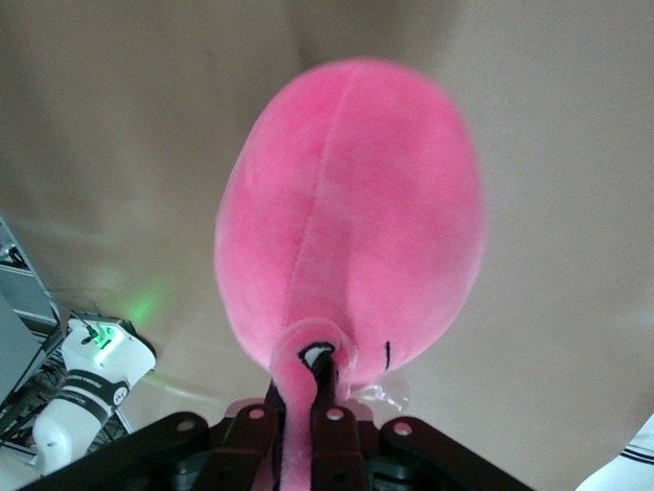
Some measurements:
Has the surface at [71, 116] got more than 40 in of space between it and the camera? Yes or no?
No
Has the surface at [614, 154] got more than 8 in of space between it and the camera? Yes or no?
Yes
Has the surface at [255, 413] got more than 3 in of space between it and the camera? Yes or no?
Yes
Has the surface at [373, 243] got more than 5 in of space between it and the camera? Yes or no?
Yes
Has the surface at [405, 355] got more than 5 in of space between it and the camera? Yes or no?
Yes
